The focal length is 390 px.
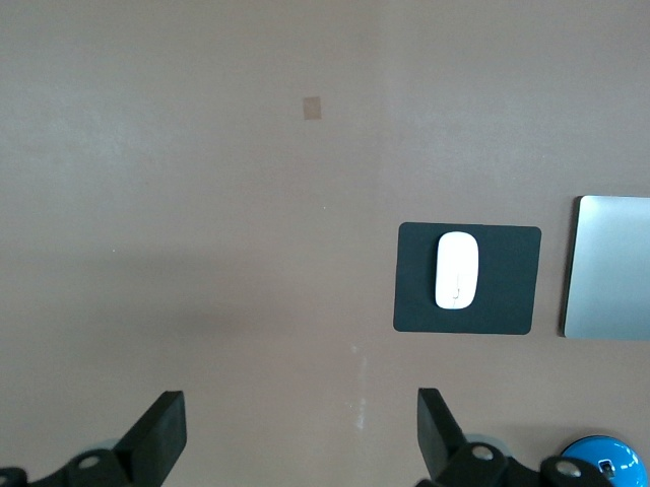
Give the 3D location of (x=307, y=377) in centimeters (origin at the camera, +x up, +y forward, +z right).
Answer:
(-19.6, 59.3, -3.2)

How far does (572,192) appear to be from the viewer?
0.56 meters

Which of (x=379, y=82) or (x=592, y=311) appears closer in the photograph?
(x=379, y=82)

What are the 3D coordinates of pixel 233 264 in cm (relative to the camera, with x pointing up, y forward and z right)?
(-2.4, 56.7, -13.7)

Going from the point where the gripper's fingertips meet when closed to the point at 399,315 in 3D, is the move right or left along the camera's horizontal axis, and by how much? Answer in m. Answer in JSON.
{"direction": "right", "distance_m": 0.115}

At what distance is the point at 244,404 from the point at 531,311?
45.4 cm

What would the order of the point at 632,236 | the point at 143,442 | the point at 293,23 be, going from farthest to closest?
the point at 632,236 > the point at 293,23 > the point at 143,442

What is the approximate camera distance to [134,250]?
56.3 cm

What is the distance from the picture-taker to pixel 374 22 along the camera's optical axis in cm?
52.0

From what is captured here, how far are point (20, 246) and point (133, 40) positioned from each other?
1.091 ft

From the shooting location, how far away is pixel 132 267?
1.858 feet

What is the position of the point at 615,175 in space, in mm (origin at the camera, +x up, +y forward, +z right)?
(103, 551, 407)

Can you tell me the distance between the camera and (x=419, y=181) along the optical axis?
21.71 inches

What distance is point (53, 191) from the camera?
55.0 centimetres

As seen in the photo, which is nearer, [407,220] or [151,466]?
[151,466]

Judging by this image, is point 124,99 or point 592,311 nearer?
point 124,99

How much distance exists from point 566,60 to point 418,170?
0.24m

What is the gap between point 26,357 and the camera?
1.920 feet

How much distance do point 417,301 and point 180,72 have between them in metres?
0.46

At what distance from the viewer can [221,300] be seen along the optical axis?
22.61 inches

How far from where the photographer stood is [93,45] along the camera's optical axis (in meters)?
0.52

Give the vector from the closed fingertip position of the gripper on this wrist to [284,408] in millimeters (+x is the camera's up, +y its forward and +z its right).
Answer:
(-183, 436, -56)

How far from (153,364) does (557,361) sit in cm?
60.9

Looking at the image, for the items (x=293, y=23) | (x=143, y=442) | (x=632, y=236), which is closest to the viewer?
(x=143, y=442)

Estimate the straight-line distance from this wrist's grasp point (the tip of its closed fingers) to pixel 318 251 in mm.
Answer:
404

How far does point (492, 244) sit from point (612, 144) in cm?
21.4

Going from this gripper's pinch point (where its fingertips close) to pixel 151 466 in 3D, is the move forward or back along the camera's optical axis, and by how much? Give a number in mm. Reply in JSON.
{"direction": "back", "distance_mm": 42}
